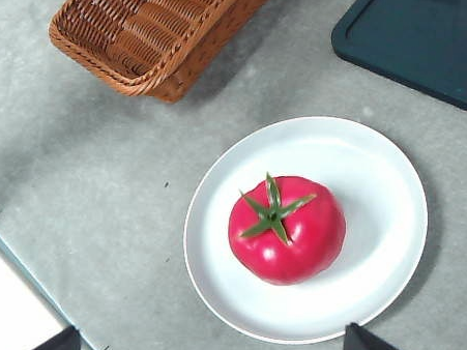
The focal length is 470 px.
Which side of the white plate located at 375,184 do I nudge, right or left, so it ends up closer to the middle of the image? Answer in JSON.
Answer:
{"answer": "right"}
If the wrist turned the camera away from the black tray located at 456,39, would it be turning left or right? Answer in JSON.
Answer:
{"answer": "left"}
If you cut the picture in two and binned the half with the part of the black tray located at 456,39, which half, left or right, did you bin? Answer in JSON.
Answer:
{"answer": "right"}
